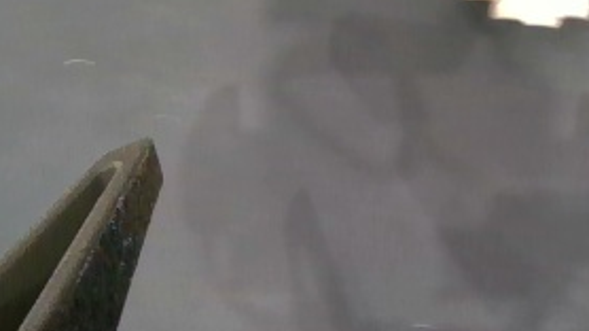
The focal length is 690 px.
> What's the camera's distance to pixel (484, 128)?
Seen from the camera, pixel (484, 128) lies at a depth of 7.9in.
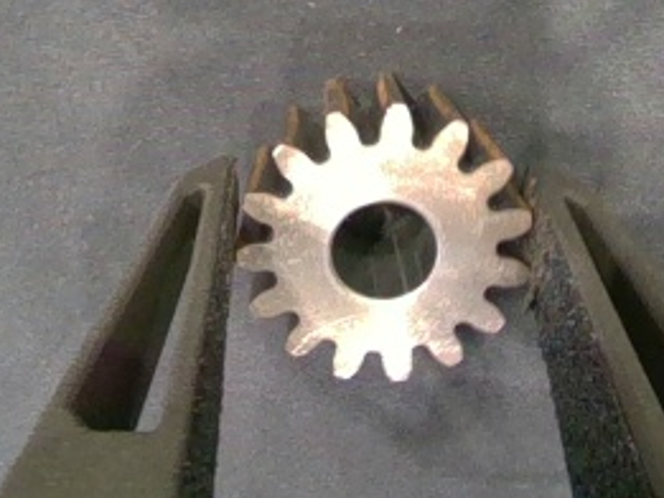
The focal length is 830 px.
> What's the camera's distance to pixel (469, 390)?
Seen from the camera, pixel (469, 390) lies at a depth of 6.2in.
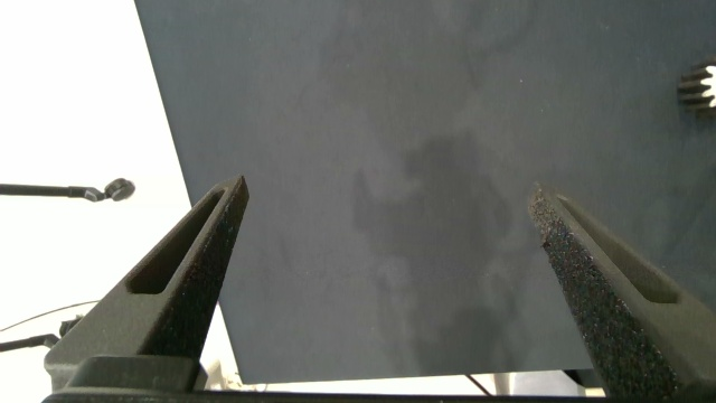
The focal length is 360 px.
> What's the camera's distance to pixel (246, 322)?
Seen from the camera, pixel (246, 322) lies at a depth of 15.0in.
